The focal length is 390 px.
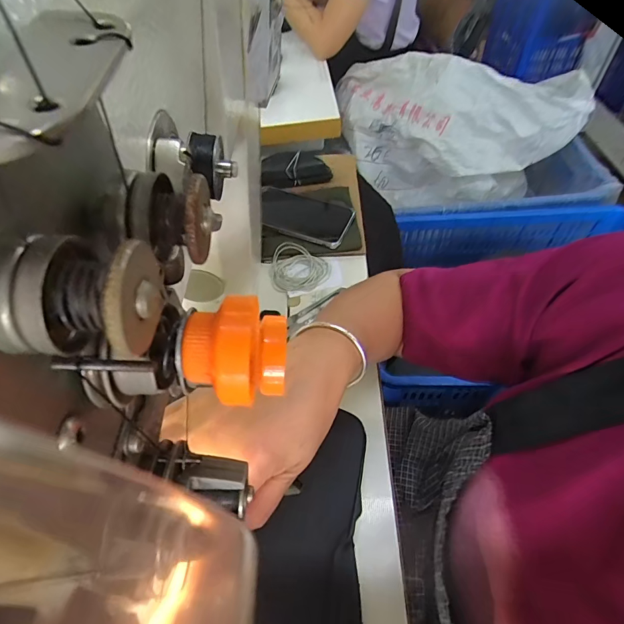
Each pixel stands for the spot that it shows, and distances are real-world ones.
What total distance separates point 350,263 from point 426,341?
22.7 centimetres

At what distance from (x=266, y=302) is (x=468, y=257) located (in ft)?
2.11

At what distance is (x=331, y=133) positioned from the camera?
2.688 feet

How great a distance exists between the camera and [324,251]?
0.57 m

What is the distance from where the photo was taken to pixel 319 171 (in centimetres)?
63.3

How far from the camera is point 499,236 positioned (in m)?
0.91

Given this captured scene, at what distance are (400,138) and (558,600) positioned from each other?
914mm

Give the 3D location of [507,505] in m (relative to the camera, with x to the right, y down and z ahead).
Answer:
(0.134, 0.132, 0.265)

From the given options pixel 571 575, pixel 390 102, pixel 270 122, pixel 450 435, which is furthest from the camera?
pixel 390 102

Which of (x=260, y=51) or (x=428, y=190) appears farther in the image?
(x=428, y=190)

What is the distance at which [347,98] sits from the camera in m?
1.03

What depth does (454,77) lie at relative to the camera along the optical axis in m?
0.83

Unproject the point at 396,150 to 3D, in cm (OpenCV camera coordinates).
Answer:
(21.4, -40.6, 97.5)

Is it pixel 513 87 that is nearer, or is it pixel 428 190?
pixel 513 87

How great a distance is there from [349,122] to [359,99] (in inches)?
3.21

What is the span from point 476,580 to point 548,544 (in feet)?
0.23

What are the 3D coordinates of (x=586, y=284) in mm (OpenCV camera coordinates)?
(176, -18, 248)

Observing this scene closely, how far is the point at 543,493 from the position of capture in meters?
0.24

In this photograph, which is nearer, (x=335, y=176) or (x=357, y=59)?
(x=335, y=176)

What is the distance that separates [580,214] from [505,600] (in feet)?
2.87

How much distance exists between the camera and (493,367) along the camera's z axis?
1.093ft

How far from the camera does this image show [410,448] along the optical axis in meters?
0.54

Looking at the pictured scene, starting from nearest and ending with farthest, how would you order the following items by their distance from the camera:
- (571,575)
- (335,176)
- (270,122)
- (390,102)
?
(571,575) < (335,176) < (270,122) < (390,102)
